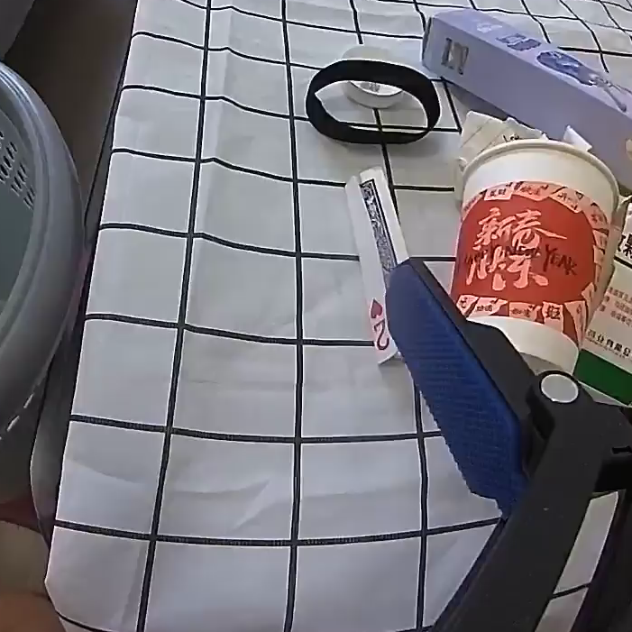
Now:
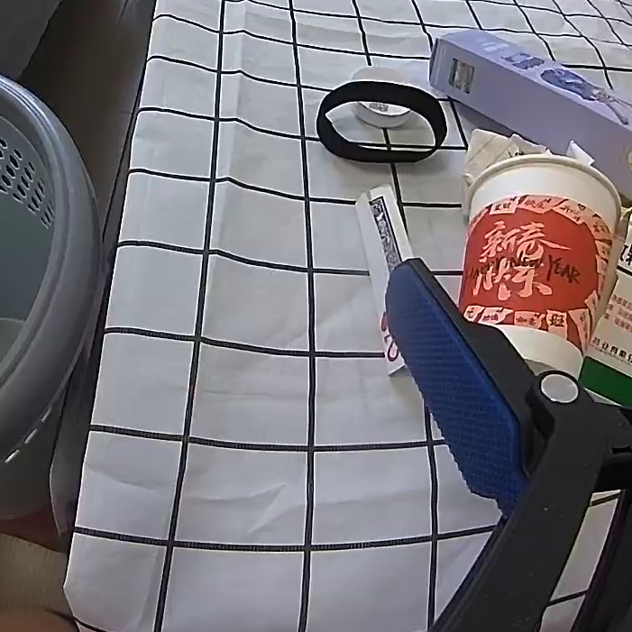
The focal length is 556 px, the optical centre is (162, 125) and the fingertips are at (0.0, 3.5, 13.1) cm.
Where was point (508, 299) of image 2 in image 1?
[503, 289]
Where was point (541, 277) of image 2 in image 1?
[537, 267]
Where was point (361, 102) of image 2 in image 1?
[352, 81]
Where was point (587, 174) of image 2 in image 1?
[585, 160]
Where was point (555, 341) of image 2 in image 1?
[551, 334]
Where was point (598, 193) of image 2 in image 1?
[596, 180]
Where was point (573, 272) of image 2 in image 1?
[570, 263]
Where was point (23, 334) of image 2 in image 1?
[4, 317]
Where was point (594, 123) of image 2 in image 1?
[592, 109]
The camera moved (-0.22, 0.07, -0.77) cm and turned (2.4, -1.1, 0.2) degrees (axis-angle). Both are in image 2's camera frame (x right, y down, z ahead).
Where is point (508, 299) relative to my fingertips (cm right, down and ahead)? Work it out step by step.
Same point in image 1: (503, 289)
Lens distortion: too large to triangulate
Depth ~ 15.6 cm
Right of the camera ~ 11.8 cm
Down from the camera ~ 5.9 cm
Offset = (right, down, depth) - fingertips = (11.8, 5.9, 15.6) - (0.0, 3.5, 13.1) = (11.8, 2.4, 2.5) cm
Would the fingertips close on that exact spot? no
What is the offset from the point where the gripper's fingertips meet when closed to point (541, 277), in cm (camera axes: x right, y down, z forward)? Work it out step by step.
Same point in image 1: (537, 267)
Lens distortion: too large to triangulate
Depth ~ 15.2 cm
Right of the camera ~ 12.9 cm
Down from the camera ~ 5.2 cm
Offset = (right, down, depth) - fingertips = (12.9, 5.2, 15.2) - (0.0, 3.5, 13.1) = (12.9, 1.7, 2.1) cm
Would the fingertips close on that exact spot? no
